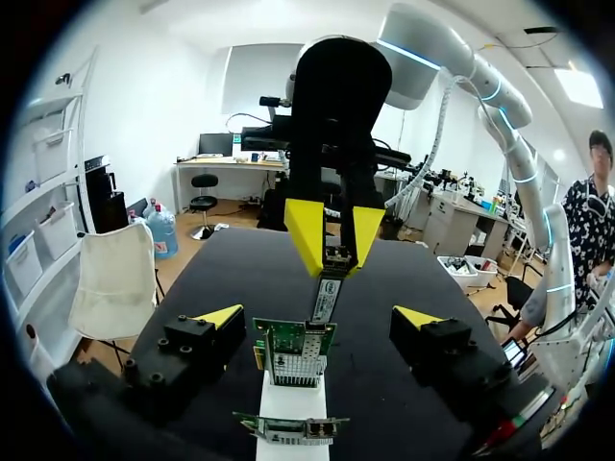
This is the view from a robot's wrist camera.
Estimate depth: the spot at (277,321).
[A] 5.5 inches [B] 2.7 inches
A
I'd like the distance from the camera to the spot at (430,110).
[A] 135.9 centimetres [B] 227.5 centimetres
B
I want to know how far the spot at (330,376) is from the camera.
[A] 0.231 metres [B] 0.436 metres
A
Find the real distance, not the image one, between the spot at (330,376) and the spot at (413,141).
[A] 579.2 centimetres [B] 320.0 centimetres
B
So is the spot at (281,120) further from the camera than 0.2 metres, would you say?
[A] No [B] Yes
A
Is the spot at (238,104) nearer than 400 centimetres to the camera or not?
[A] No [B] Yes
B
